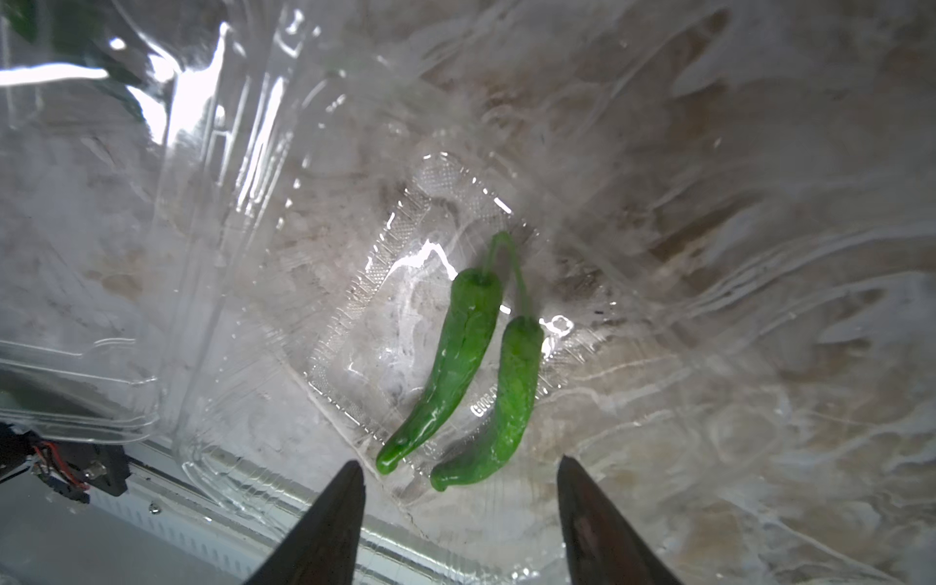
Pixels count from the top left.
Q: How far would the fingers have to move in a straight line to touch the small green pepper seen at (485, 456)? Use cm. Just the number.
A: 5.5
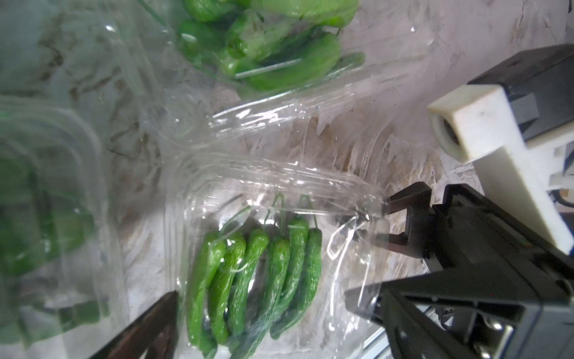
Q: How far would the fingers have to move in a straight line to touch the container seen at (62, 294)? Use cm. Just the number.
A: 14.1
